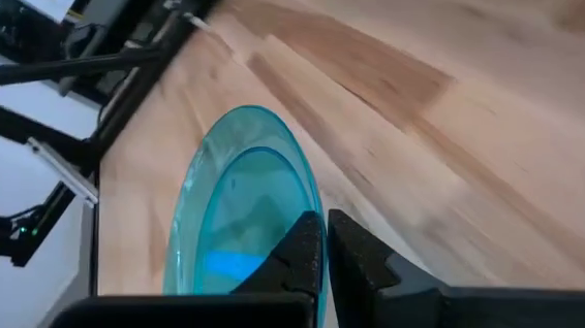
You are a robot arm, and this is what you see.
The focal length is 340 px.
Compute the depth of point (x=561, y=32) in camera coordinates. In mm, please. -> 163 millimetres.
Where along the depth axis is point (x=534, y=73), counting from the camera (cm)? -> 16.4 centimetres.
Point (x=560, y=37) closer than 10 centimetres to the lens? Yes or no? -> No.
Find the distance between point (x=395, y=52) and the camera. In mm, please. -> 231 millimetres.
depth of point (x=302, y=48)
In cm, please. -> 31.0 centimetres.
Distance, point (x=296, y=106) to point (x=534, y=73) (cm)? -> 16.5 centimetres.
